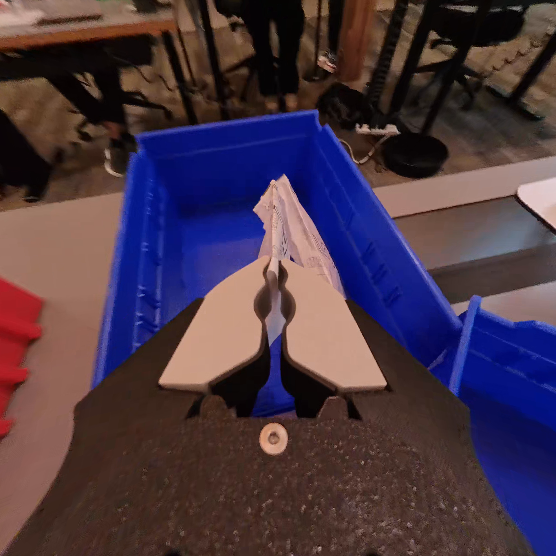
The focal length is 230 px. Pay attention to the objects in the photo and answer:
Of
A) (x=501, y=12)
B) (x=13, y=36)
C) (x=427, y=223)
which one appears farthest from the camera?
(x=501, y=12)

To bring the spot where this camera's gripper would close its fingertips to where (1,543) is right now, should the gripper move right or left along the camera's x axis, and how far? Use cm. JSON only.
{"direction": "left", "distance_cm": 14.9}

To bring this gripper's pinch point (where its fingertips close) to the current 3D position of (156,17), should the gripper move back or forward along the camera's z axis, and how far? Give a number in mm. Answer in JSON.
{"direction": "forward", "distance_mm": 736}

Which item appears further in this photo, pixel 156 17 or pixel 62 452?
pixel 156 17

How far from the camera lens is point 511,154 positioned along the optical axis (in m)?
1.542

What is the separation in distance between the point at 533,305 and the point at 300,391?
1.068 ft

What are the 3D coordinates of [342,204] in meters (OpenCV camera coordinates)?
(0.068, -0.078, 0.246)

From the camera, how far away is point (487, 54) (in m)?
2.354

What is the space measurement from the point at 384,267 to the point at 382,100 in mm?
2414

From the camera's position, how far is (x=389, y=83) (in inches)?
82.50

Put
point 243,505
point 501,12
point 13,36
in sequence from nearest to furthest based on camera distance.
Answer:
point 243,505 < point 13,36 < point 501,12

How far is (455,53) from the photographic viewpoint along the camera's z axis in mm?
1099

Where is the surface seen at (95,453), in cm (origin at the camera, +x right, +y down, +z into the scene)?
(-3.9, 3.7, 4.9)

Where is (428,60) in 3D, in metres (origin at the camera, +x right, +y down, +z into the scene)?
(1.452, -2.101, 2.252)

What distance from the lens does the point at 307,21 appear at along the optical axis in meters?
2.994

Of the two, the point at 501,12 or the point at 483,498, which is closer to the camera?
the point at 483,498

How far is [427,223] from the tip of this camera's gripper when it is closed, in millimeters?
278

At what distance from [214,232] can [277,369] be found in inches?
7.63

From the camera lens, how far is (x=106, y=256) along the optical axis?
0.228m

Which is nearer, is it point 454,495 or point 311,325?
point 454,495

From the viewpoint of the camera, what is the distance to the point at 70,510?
0.130 ft

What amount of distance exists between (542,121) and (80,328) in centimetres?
289.1

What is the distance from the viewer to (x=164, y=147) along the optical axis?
0.878ft

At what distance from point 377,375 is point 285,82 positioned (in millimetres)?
2281

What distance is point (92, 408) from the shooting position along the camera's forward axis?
2.24 inches

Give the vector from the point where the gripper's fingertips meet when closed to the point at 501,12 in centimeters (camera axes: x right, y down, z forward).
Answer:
(132.1, -156.1, 123.5)

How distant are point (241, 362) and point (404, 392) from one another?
0.149 ft
